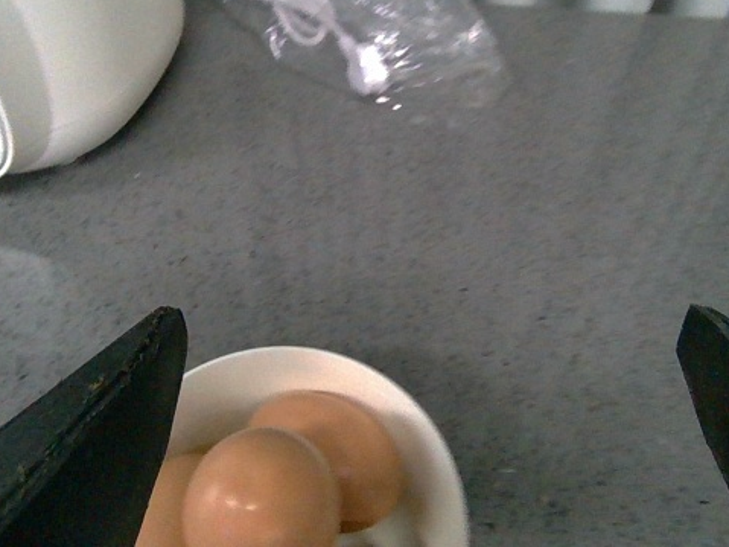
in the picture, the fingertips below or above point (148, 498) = above
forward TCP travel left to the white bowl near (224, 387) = 7.5 centimeters
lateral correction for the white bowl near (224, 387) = left
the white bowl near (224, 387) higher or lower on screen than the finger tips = lower
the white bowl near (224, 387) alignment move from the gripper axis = left by 6.1 centimeters and down by 9.9 centimeters
